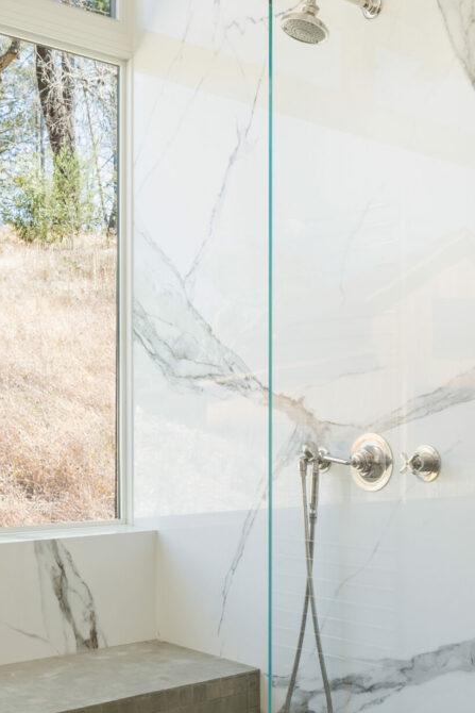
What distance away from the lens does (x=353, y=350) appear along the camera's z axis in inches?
73.5

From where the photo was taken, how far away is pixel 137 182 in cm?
327

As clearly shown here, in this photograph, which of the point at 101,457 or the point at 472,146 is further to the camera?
the point at 101,457

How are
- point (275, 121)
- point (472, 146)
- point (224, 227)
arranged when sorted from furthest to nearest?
point (224, 227) > point (472, 146) > point (275, 121)

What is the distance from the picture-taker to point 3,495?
117 inches

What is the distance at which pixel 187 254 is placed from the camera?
306cm

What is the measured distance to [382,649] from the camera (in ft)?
6.29

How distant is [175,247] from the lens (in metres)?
3.10

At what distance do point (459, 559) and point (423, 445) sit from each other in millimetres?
256

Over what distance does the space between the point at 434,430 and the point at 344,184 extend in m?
0.53

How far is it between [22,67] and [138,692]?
178cm

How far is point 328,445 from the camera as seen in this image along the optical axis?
1.84 m

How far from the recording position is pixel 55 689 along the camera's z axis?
2583 millimetres

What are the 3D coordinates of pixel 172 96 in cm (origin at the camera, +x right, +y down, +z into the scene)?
(-20, -79, 313)

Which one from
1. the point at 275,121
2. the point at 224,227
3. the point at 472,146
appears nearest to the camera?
the point at 275,121

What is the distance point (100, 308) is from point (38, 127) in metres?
0.58

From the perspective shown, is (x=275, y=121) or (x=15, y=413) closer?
(x=275, y=121)

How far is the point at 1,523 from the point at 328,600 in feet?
4.62

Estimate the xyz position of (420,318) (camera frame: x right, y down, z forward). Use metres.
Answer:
(0.36, -0.07, 2.01)

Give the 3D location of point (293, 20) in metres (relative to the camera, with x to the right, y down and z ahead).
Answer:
(0.10, -0.57, 1.74)

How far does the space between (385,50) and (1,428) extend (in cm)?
162

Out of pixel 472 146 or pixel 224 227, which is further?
pixel 224 227

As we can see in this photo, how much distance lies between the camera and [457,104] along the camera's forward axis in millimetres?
2099
